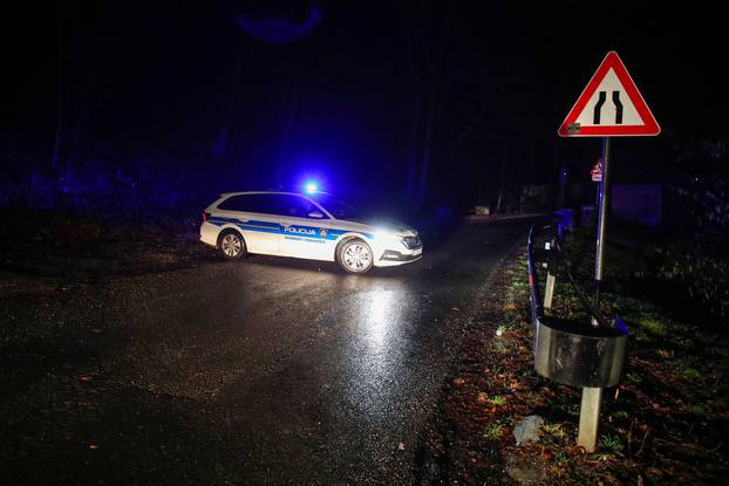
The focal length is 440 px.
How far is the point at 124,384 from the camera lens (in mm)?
4000

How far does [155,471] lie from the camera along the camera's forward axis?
286 cm

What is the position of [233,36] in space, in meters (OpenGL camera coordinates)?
(-6.49, 10.25, -21.92)

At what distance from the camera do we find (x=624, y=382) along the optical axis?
4.30 m

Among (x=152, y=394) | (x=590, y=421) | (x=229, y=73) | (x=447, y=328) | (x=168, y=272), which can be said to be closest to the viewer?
(x=590, y=421)

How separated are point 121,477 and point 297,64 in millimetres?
24261

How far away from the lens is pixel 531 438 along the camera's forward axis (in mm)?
3289

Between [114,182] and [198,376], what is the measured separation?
1420 cm

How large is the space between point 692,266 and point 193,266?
1298 cm

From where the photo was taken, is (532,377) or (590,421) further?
(532,377)

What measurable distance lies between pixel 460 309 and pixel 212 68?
22.9 m

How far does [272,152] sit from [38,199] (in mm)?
15800

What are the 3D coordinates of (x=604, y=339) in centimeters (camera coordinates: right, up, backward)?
(146, -58, -268)

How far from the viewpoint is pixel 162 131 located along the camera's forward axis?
70.5ft

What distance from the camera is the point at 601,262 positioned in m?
4.12

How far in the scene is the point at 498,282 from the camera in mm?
9180

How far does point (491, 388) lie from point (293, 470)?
2154 mm

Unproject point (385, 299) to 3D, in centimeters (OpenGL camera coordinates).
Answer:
(35, -96, -750)

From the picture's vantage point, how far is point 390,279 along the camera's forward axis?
9141 mm

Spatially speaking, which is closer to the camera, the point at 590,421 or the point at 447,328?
the point at 590,421

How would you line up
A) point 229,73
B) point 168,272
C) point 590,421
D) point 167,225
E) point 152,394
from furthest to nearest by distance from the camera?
point 229,73, point 167,225, point 168,272, point 152,394, point 590,421

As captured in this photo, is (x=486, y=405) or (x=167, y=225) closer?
(x=486, y=405)

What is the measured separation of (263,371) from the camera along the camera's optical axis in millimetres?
4473
